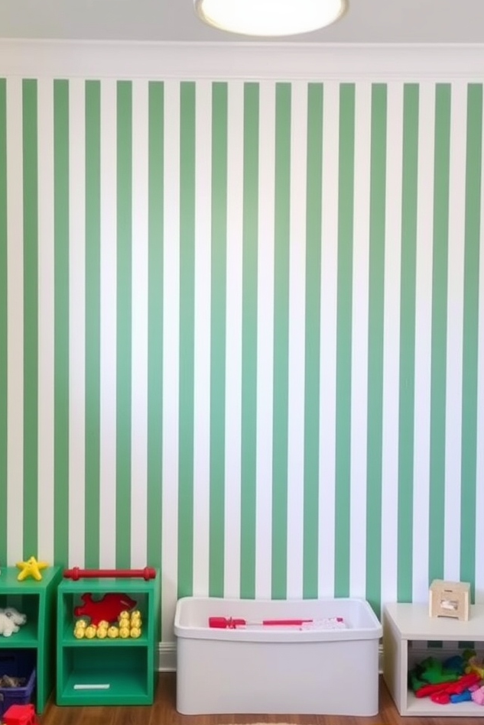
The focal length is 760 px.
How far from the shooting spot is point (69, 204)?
3181 mm

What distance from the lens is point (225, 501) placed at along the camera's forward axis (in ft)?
10.4

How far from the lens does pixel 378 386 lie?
3192 millimetres

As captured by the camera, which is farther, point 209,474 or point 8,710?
point 209,474

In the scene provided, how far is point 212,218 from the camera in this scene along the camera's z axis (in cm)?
319

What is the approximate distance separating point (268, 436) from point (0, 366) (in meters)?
1.15

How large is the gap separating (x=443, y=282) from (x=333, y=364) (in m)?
0.57

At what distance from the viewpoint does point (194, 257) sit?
125 inches

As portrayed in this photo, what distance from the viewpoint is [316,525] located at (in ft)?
10.5

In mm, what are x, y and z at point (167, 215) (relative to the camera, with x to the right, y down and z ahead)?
(-308, -601, 3180)

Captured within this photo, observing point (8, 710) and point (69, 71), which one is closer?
point (8, 710)

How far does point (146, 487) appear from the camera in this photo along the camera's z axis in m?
3.17

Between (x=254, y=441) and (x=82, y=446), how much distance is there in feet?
2.36

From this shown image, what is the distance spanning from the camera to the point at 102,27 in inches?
117

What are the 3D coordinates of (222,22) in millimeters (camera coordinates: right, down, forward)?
(-48, -826, 1907)

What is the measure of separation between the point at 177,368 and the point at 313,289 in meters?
0.65

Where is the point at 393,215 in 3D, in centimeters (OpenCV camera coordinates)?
(63, -61, 320)

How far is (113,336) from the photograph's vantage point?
3170 mm

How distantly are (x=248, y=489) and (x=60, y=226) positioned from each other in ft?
4.40

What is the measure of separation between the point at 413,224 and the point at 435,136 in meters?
0.37

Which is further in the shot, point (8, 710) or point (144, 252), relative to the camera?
point (144, 252)
